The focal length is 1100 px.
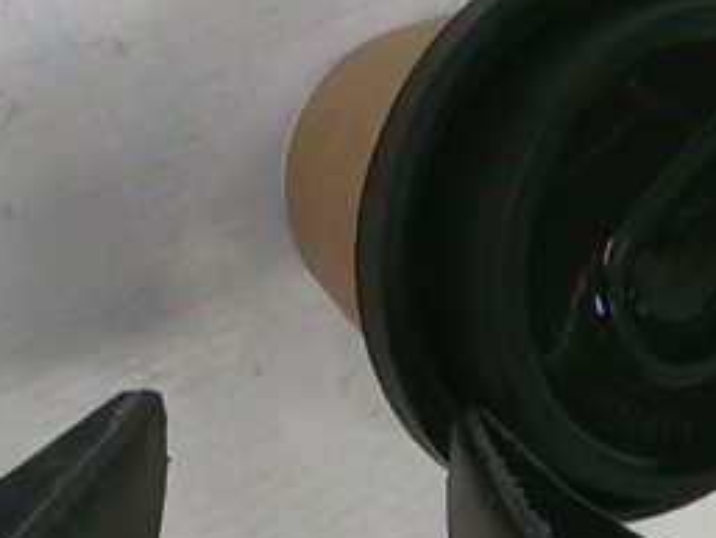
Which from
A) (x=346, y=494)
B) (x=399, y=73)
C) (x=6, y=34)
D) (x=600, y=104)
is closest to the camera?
(x=600, y=104)

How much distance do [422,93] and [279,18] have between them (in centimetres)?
9.2

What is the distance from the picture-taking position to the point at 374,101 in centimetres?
18.6

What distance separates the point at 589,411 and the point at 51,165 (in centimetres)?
12.3

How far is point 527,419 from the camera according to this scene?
0.473ft

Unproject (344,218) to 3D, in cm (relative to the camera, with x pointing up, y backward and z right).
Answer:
(0.8, -18.1, -0.2)

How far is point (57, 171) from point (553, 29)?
0.113m

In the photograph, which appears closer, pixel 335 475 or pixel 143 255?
pixel 143 255

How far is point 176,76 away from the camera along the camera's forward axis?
0.225 m

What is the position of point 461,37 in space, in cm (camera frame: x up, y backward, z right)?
(3.1, -14.7, 1.4)

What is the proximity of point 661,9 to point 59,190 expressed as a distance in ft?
0.421

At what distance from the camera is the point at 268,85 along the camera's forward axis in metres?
0.233

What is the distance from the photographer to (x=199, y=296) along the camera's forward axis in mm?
236

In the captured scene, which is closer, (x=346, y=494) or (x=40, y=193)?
(x=40, y=193)

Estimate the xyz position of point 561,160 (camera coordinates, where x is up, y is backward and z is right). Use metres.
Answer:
(0.014, -0.143, 0.026)

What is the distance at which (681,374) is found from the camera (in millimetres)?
154

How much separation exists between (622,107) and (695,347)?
0.122 ft

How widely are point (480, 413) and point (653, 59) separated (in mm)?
51

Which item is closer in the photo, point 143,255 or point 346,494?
point 143,255

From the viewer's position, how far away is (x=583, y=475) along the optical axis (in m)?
0.151

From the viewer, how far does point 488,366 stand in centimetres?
14.4

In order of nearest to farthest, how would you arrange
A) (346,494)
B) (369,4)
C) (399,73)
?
(399,73)
(369,4)
(346,494)

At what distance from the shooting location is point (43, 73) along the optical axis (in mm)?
216
